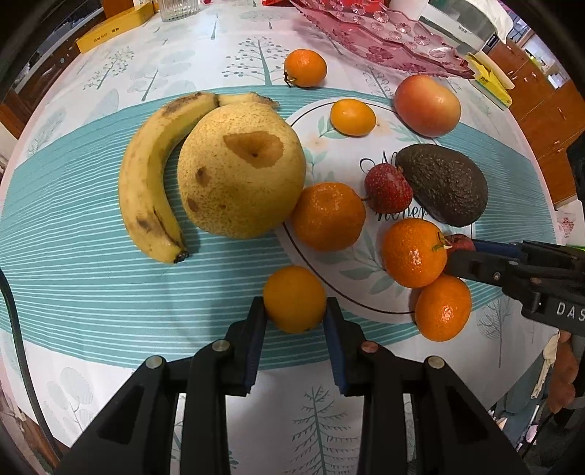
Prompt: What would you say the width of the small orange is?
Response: I'd say 31mm.

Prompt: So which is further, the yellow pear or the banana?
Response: The banana is the farther one.

